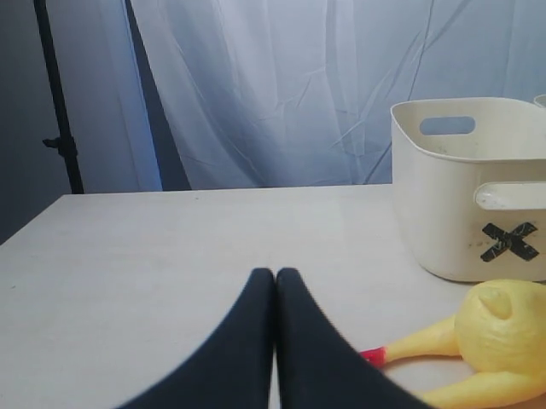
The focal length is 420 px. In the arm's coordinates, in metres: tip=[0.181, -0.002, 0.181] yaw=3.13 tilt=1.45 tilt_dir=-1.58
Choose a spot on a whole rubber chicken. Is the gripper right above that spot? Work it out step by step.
Whole rubber chicken: at (497, 327)
Where the gripper would land: below the picture
Error right in the picture ≈ 0.156 m
Error up in the picture ≈ 0.135 m
Picture right, in the arm's axes = (cos(yaw), sin(yaw)) = (cos(3.13), sin(3.13)) = (-1.000, 0.012)
Picture up, in the arm's axes = (-sin(yaw), cos(yaw)) = (-0.012, -1.000)
Move = error right × picture right + error up × picture up = 0.156 × (-1.000, 0.012) + 0.135 × (-0.012, -1.000) = (-0.158, -0.133) m
New position = tip + move = (0.181, -0.002) + (-0.158, -0.133) = (0.023, -0.135) m
Distance to move = √((-0.158)² + (-0.133)²) = 0.207 m
Lined up (within 0.02 m)? 0.207 ≥ 0.02, so no
